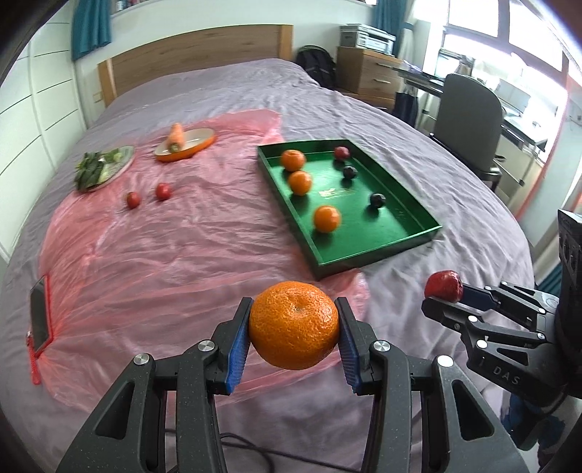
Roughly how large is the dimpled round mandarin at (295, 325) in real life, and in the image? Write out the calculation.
Actual size ≈ 4.1 cm
Edge pixels: (248, 325), (339, 325)
Size in pixels = 339 - 248 = 91 px
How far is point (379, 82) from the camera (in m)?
1.403
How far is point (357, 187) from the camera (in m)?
0.388
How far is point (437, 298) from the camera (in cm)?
14.6
